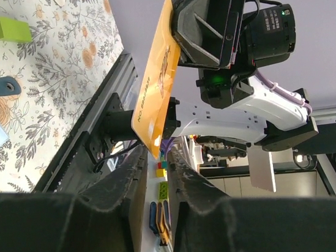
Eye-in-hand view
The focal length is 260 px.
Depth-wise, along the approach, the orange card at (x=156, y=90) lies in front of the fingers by 2.3 centimeters.
